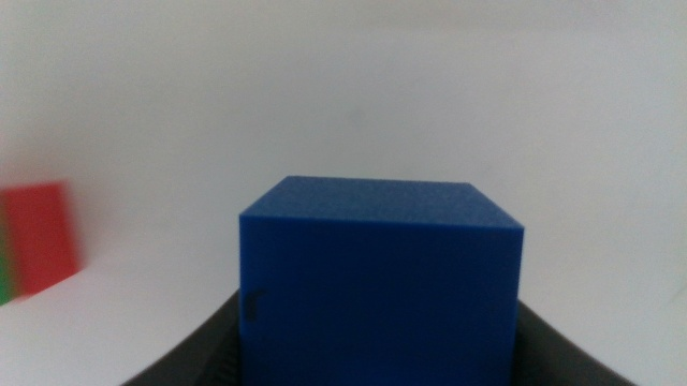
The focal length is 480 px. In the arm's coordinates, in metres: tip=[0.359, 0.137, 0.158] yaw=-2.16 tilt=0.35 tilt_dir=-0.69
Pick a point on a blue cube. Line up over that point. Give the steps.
Blue cube: at (375, 290)
Where the gripper would land: (366, 326)
Offset right in the image: about 0.000 m
Offset up in the image: about 0.013 m
Image right, in the arm's axes = (cos(yaw), sin(yaw)) = (cos(-2.16), sin(-2.16)) = (-0.556, -0.831)
Image up, in the arm's axes = (-sin(yaw), cos(yaw)) = (0.831, -0.556)
Move = offset right * image right + offset up * image up = 0.000 * (-0.556, -0.831) + 0.013 * (0.831, -0.556) = (0.011, -0.007) m
New position = tip + move = (0.359, 0.137) + (0.011, -0.007) = (0.370, 0.130) m
Distance to move = sqrt(0.011^2 + (-0.007)^2) = 0.013 m
Lined up before the move (within 0.02 m)? 0.013 < 0.02, so yes
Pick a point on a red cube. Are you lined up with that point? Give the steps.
Red cube: at (40, 236)
Where the gripper would land: (366, 326)
Offset right in the image: about -0.147 m
Offset up in the image: about 0.013 m
Image right, in the arm's axes = (cos(yaw), sin(yaw)) = (cos(-2.16), sin(-2.16)) = (-0.556, -0.831)
Image up, in the arm's axes = (-sin(yaw), cos(yaw)) = (0.831, -0.556)
Move = offset right * image right + offset up * image up = -0.147 * (-0.556, -0.831) + 0.013 * (0.831, -0.556) = (0.093, 0.115) m
New position = tip + move = (0.359, 0.137) + (0.093, 0.115) = (0.452, 0.252) m
Distance to move = sqrt(0.093^2 + 0.115^2) = 0.148 m
Lined up (within 0.02 m)? 0.148 >= 0.02, so no
